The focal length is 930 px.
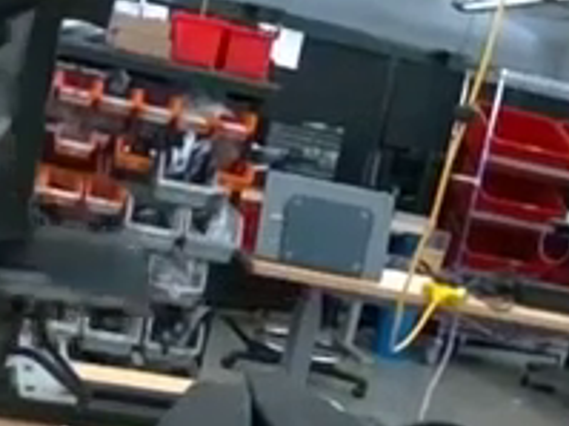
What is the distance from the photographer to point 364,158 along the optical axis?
4092 mm

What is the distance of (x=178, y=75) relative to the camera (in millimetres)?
2249

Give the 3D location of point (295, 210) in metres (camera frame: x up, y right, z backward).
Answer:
(0.005, 0.019, -2.348)

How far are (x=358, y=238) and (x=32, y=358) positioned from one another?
1667 millimetres

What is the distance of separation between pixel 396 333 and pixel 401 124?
98.0 centimetres

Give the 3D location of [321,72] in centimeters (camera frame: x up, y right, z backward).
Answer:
(60.0, 14.2, -408.6)

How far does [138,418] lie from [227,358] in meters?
2.70

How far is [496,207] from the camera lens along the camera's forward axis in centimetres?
391.9

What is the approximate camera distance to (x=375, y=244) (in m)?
2.41

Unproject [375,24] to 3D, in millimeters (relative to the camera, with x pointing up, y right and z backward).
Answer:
(1021, 472, -5197)

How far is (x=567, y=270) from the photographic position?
392.7 centimetres

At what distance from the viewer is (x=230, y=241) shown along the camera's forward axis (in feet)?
7.53

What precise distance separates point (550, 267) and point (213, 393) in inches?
156.75

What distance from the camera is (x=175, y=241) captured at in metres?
2.24

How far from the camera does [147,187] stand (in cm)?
222.8

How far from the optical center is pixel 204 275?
2265 millimetres

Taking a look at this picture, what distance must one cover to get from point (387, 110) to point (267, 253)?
1925 mm
